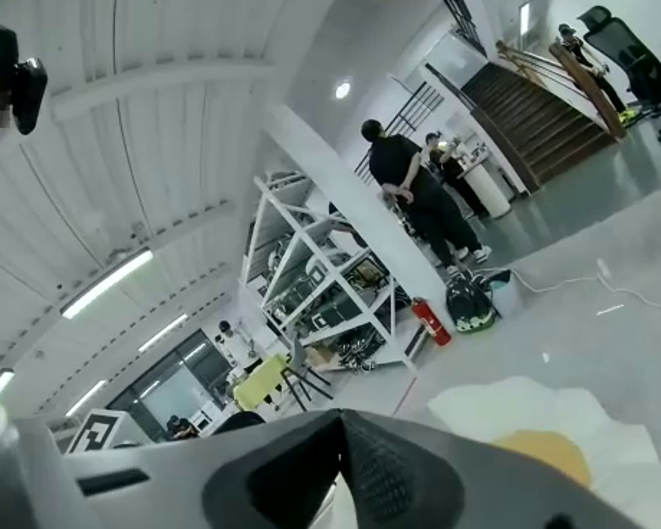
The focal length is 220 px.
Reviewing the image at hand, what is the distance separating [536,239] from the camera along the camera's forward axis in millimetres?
1455

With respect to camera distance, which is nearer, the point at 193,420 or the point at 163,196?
the point at 163,196

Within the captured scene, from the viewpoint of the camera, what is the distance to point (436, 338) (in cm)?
166.8

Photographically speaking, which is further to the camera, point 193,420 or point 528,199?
point 193,420

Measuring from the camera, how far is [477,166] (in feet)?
8.201

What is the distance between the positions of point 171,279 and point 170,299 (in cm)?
74.9

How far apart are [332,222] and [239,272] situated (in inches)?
145.89

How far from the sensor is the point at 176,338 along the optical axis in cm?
522.7

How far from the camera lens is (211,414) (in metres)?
4.623

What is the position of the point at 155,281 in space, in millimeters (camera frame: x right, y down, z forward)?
(-3033, 173, 3235)

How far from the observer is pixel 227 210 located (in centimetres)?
320.0

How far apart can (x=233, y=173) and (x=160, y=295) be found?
2781 mm

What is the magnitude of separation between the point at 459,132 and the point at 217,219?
6784 millimetres

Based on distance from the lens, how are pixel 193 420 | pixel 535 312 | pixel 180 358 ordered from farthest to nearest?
1. pixel 180 358
2. pixel 193 420
3. pixel 535 312

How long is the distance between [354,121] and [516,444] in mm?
9115

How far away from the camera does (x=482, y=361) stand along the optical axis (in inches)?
45.58

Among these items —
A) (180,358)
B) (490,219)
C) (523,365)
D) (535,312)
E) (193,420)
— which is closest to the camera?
(523,365)

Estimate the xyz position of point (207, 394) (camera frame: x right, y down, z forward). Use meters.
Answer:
(-3.547, 3.521, 4.978)

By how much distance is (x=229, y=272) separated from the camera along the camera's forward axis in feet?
16.226

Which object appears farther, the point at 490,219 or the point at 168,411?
the point at 168,411

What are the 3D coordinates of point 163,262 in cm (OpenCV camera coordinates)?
(-270.5, -13.0, 308.7)

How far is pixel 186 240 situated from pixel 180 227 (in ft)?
1.636

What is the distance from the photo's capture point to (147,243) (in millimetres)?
2454
